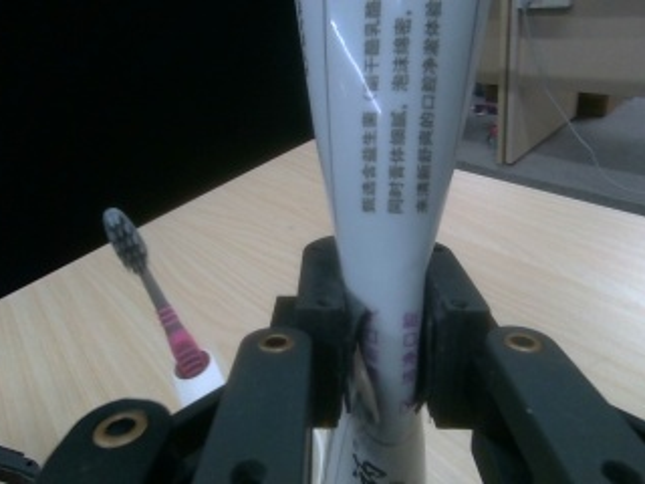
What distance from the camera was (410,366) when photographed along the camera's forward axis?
83 mm

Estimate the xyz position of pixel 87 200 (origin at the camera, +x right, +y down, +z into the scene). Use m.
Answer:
(-0.319, -0.056, 0.599)

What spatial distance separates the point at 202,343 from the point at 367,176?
346 mm

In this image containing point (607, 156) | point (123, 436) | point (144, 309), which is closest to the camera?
point (123, 436)

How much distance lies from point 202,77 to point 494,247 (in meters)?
0.472

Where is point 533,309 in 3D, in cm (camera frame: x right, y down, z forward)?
(16.6, 5.3, 34.2)

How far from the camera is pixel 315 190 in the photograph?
0.570 metres

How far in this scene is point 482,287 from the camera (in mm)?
372

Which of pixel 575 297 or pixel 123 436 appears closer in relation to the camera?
pixel 123 436

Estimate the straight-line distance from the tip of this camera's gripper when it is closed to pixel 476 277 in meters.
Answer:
0.299

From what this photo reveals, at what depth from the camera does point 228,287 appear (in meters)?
0.441

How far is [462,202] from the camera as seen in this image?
19.01 inches

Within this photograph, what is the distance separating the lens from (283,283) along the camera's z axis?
0.428 meters

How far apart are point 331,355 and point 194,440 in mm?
25

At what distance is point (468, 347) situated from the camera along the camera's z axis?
74 millimetres

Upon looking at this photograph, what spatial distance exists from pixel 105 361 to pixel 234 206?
9.92 inches

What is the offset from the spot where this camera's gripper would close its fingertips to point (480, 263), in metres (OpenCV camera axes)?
(0.133, 0.013, 0.284)

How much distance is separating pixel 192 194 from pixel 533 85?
1448 millimetres

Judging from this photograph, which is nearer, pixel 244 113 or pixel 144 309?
pixel 144 309

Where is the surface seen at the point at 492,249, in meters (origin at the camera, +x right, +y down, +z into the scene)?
(0.161, 0.007, 0.410)

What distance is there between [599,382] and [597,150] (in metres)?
1.866

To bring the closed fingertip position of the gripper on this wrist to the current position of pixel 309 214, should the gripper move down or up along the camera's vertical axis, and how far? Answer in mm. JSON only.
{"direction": "up", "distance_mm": 39}

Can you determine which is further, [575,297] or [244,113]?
[244,113]

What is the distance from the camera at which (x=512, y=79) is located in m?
1.666

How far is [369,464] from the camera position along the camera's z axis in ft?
0.302

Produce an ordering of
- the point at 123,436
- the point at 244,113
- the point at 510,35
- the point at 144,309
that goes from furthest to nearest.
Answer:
the point at 510,35 → the point at 244,113 → the point at 144,309 → the point at 123,436

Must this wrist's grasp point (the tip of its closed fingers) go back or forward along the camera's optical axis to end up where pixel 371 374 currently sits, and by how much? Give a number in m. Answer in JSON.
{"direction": "back", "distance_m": 0.027}
